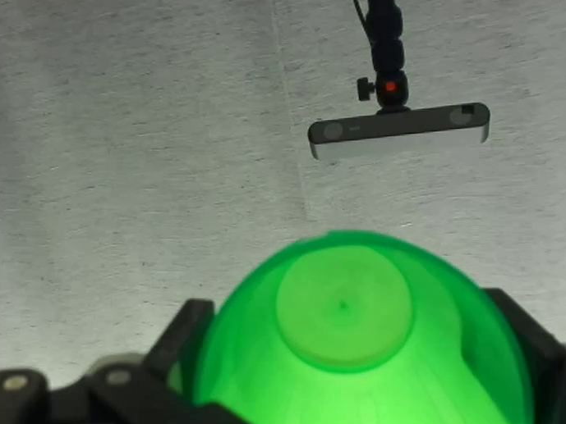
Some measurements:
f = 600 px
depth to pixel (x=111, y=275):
131.2 centimetres.
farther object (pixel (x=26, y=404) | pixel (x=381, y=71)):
Pixel (x=381, y=71).
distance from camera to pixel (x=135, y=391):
10.6 centimetres.
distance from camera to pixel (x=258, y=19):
109.9 centimetres.
